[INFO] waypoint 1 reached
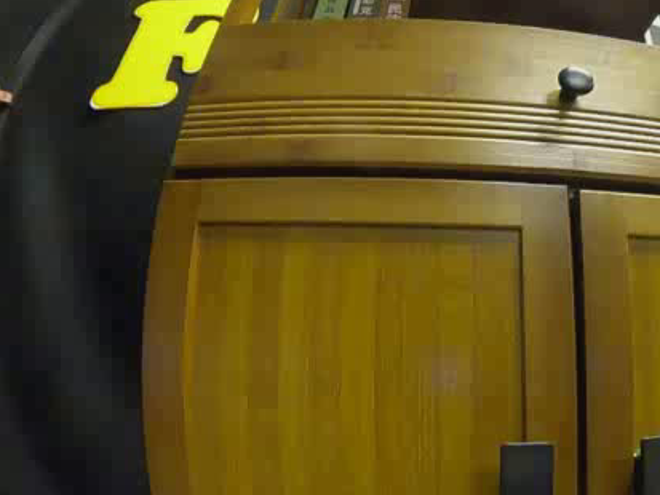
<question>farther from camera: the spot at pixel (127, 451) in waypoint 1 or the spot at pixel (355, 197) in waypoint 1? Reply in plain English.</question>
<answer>Probably the spot at pixel (127, 451) in waypoint 1.</answer>
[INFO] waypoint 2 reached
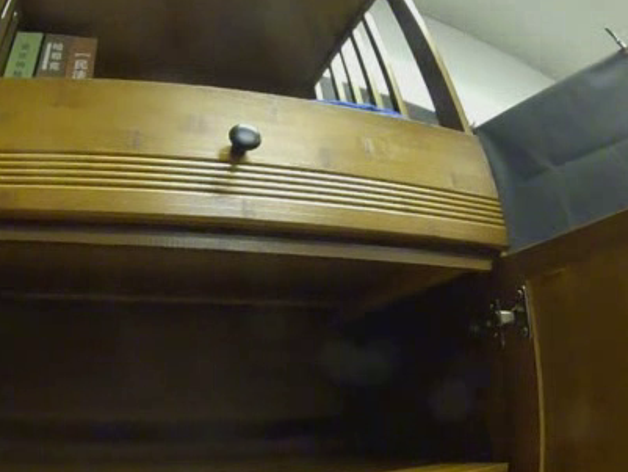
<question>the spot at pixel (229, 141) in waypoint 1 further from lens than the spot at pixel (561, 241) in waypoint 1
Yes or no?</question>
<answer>yes</answer>
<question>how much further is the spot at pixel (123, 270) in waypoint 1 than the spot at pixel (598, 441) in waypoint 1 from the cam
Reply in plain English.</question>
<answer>55.5 cm, approximately.</answer>
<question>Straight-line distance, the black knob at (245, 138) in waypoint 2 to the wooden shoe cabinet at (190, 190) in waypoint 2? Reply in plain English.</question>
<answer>It's about 6.8 cm.</answer>
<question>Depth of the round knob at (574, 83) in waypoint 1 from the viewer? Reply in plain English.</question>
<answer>Maybe 31.3 cm.</answer>
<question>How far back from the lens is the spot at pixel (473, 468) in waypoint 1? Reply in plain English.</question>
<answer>27.2 cm.</answer>
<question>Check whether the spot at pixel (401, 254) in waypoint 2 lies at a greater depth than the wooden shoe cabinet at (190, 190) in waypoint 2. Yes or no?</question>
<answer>yes</answer>
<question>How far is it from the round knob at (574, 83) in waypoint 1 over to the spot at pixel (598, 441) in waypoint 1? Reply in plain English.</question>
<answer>Looks like 27.8 cm.</answer>
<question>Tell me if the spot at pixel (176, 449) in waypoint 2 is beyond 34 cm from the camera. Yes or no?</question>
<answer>yes</answer>
